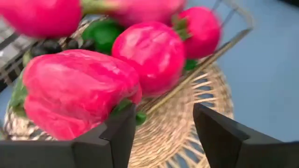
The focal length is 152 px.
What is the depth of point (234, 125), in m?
0.070
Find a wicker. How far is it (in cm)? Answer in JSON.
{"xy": [187, 117], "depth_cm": 25.8}
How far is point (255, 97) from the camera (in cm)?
28.5
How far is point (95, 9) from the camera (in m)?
0.189
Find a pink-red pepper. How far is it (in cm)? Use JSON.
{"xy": [75, 93], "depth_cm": 10.0}
